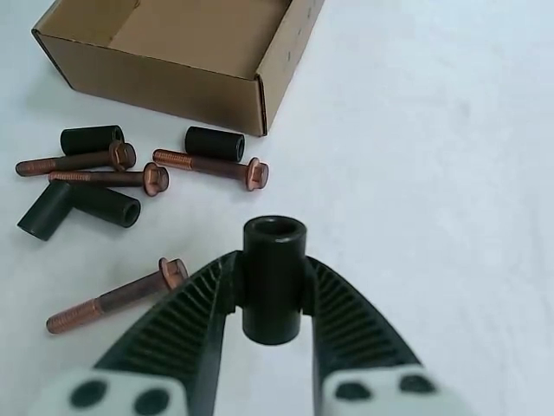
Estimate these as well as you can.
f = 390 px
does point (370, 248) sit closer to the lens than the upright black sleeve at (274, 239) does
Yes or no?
No
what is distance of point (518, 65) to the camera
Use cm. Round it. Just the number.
28
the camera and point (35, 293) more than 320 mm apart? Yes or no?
No
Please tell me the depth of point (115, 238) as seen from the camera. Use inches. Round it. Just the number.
9
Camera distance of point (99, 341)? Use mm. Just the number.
205
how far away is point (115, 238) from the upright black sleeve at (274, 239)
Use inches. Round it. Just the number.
6
